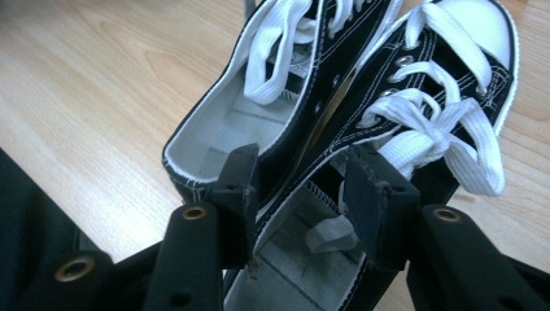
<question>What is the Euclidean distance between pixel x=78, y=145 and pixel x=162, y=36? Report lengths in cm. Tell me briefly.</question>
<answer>Measured in 3D, the distance from pixel x=78, y=145 to pixel x=162, y=36 is 11cm.</answer>
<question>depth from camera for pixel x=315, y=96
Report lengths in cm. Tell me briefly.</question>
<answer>Pixel x=315, y=96 sits 14cm from the camera.</answer>
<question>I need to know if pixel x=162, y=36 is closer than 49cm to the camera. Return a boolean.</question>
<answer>True</answer>
